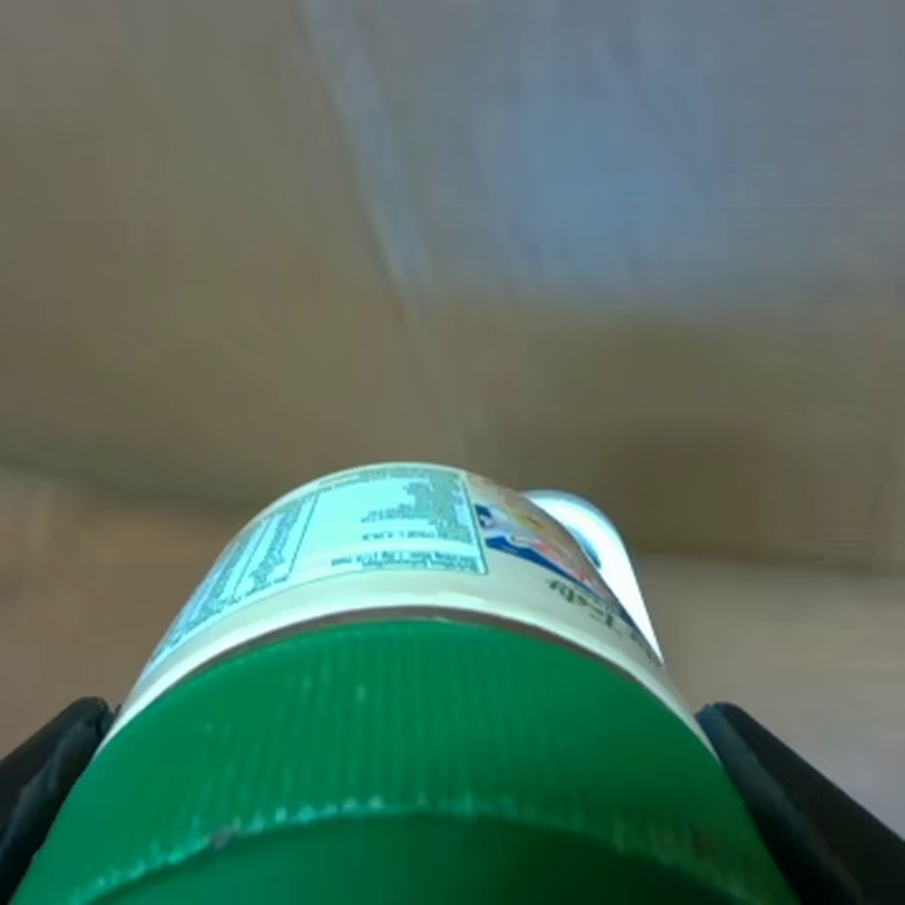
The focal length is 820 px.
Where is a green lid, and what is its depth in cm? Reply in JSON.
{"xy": [413, 757], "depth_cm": 5.9}
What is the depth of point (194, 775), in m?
0.060
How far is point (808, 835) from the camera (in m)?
0.063
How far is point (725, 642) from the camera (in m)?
0.285
